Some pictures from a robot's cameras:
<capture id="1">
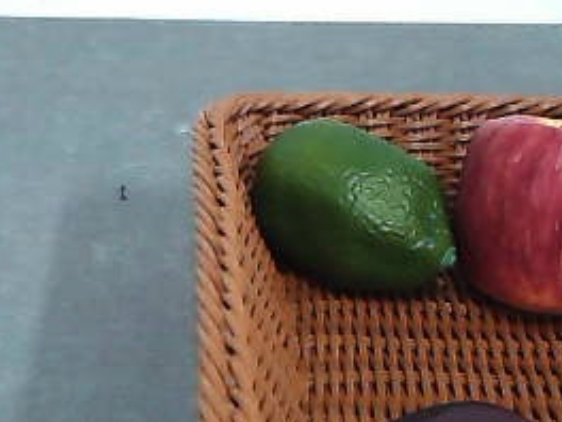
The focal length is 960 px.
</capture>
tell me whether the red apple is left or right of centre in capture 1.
right

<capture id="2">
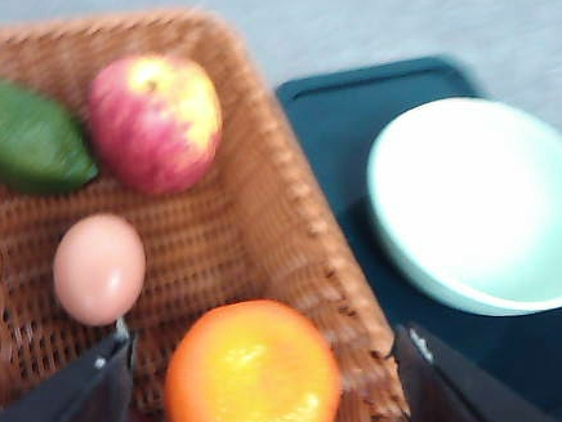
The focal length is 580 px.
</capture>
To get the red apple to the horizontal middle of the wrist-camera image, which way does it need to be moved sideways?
right

